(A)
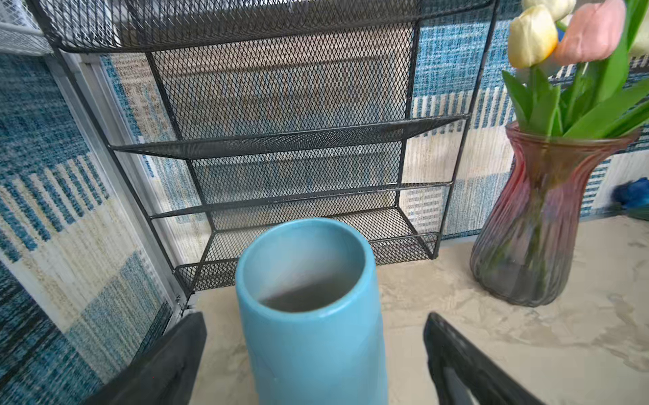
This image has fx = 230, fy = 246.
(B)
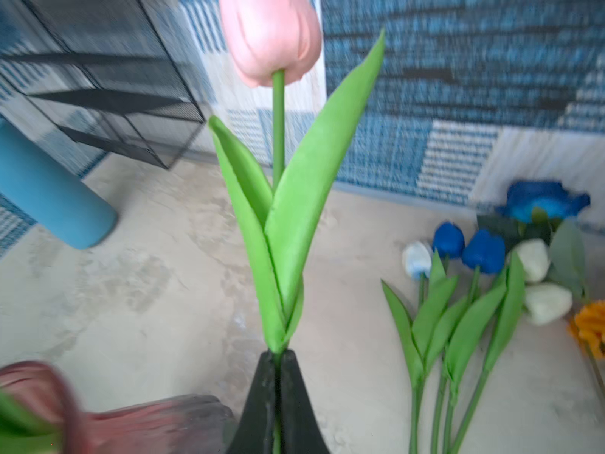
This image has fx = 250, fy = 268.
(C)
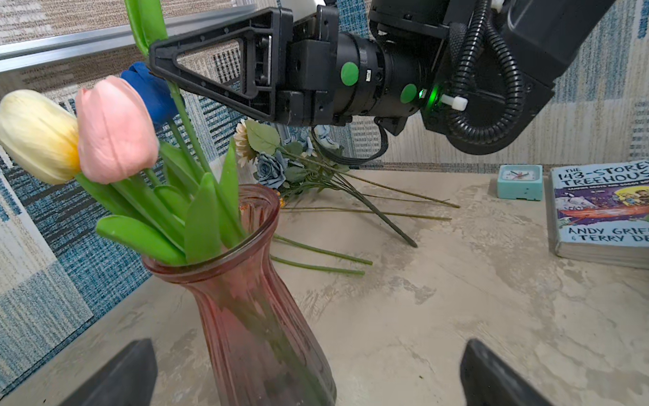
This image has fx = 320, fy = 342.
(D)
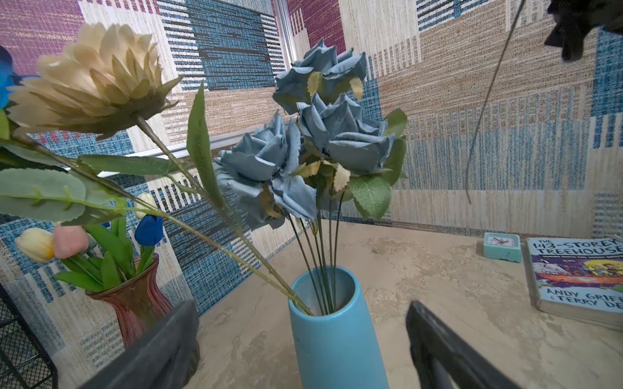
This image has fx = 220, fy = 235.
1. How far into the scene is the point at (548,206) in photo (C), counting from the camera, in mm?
508mm
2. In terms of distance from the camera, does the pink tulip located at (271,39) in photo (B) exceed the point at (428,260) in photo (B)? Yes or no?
no
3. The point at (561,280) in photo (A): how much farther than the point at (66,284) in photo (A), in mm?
41mm
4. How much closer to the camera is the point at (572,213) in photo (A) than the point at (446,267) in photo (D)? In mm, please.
233mm
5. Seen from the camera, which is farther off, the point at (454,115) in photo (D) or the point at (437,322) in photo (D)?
the point at (454,115) in photo (D)
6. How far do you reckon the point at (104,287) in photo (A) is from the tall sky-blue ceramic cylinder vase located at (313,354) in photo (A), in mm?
337mm
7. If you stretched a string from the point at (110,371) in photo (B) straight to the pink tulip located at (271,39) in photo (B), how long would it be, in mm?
422mm
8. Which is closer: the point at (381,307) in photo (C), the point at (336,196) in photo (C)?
the point at (381,307) in photo (C)
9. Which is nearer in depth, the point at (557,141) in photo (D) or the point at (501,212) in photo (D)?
the point at (557,141) in photo (D)
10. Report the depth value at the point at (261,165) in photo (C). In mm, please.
657mm
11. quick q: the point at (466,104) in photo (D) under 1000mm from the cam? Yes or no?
yes
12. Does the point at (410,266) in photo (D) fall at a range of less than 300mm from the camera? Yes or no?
no
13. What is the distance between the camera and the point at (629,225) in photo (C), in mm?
410mm
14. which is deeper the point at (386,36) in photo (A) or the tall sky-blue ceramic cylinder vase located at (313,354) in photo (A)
the point at (386,36) in photo (A)
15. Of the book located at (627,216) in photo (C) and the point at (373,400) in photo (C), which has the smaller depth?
the point at (373,400) in photo (C)
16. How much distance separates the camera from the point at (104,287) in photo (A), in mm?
292mm
